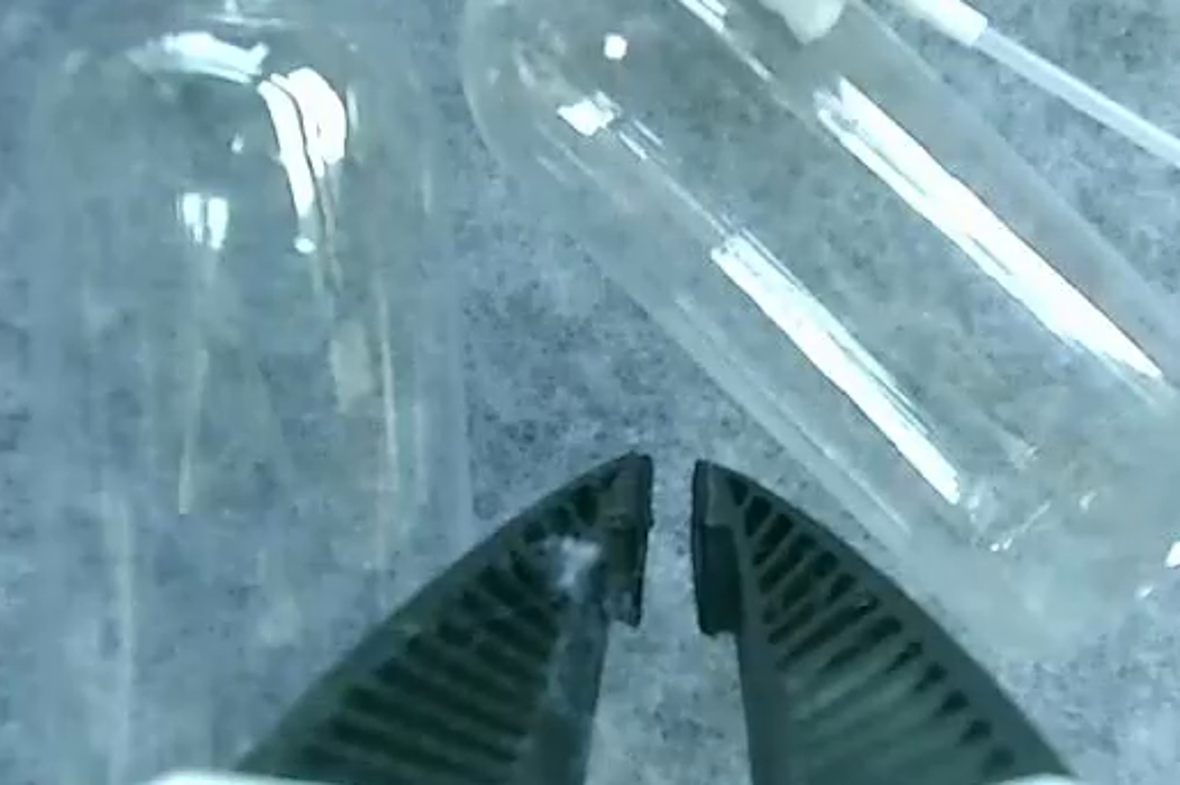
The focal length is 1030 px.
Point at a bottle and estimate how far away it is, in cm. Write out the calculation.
Location: (253, 414)
Edges: (37, 342), (451, 336)
Apparent size = sqrt((451 - 37)**2 + (342 - 336)**2) = 414 px
Actual size ~ 4.9 cm
Distance from the camera = focal length * actual size / apparent size = 1030 * 4.9 / 414 = 12.2 cm
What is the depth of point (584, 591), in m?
0.10
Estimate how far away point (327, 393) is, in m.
0.13
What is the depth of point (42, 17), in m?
0.13
